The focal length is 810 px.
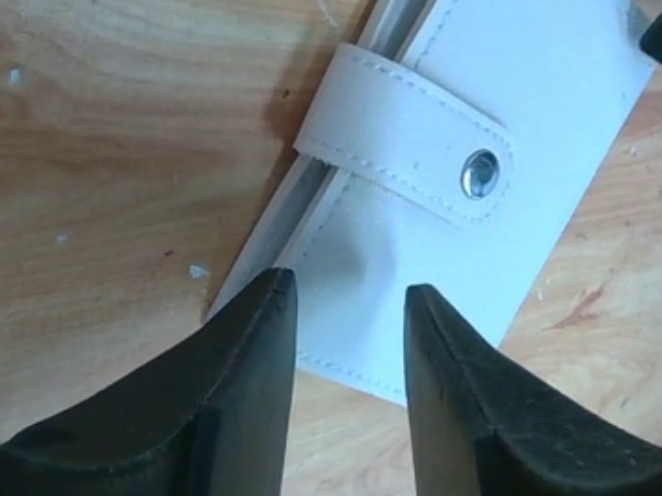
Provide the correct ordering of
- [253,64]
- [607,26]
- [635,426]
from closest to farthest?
1. [253,64]
2. [607,26]
3. [635,426]

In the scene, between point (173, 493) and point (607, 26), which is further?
point (607, 26)

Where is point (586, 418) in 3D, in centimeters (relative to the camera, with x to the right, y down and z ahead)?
(2.6, 1.7, 8.4)

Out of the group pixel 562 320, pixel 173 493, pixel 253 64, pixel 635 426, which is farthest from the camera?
pixel 635 426

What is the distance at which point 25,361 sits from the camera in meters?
0.140

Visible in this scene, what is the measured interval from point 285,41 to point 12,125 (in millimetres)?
51

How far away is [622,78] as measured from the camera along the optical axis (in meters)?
0.186

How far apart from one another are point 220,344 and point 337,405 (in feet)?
0.303

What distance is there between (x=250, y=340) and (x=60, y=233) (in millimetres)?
42

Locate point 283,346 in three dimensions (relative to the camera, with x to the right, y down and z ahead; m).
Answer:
(-0.008, 0.017, 0.146)

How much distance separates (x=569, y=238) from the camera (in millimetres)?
232

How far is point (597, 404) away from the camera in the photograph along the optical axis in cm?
28.4

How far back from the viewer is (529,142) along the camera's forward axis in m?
0.172

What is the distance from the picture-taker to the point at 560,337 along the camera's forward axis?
250 millimetres

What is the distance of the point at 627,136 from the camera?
231 mm

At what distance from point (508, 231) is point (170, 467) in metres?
0.121

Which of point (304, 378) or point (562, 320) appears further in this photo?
point (562, 320)

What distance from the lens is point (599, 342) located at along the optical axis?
0.268 metres

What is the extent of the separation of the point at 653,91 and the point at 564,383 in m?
0.097

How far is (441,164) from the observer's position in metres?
0.152

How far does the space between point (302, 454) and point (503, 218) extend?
0.074 m

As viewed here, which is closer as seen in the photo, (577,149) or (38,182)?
(38,182)

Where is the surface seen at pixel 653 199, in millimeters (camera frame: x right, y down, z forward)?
(103, -16, 255)
